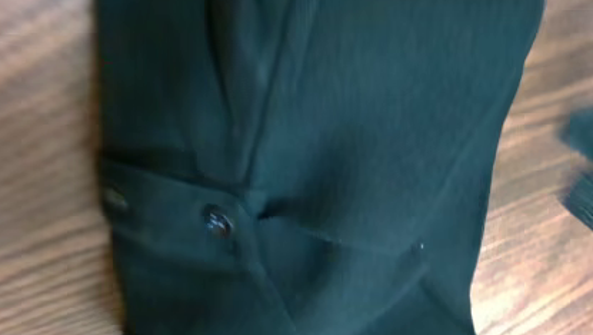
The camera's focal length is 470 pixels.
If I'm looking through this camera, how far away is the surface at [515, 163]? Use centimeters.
26.0 centimeters
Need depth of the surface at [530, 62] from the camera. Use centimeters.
24.4 centimeters
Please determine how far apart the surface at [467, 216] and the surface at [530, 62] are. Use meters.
0.086 meters
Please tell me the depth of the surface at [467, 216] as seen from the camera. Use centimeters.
25.1 centimeters
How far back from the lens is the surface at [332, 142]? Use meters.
0.183 meters
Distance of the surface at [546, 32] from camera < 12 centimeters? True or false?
false
